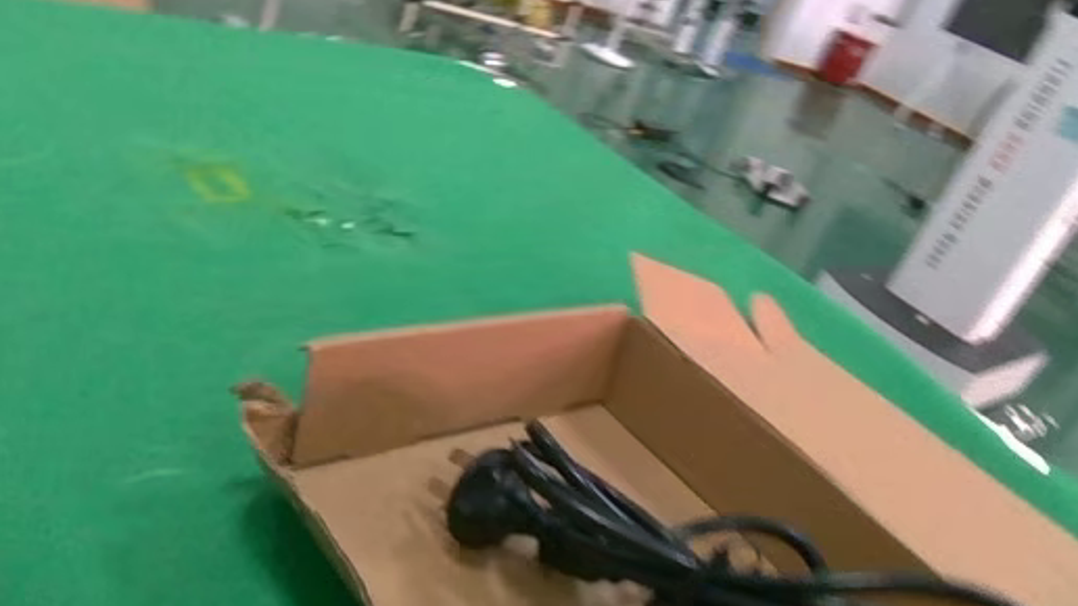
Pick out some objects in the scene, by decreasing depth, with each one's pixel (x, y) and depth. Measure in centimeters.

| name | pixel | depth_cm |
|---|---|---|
| red box | [845, 57] | 650.1 |
| white robot pedestal | [608, 53] | 541.5 |

